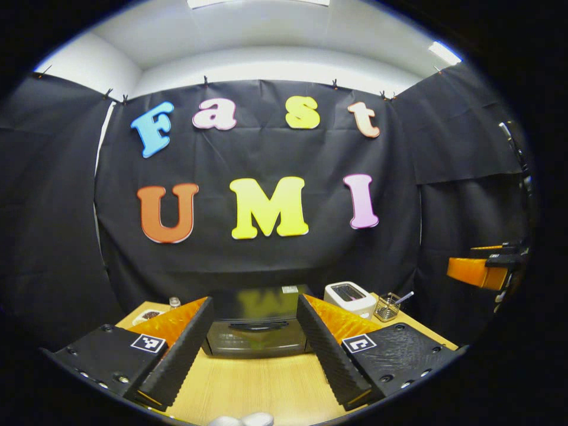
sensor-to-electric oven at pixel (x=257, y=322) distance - 34.3 cm
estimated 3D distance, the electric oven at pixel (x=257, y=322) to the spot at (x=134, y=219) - 74.0 cm
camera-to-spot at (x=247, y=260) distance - 75.7 cm
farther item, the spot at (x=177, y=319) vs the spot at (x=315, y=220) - the spot at (x=315, y=220)
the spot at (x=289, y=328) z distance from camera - 36.7 cm
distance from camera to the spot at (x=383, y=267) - 83.5 cm
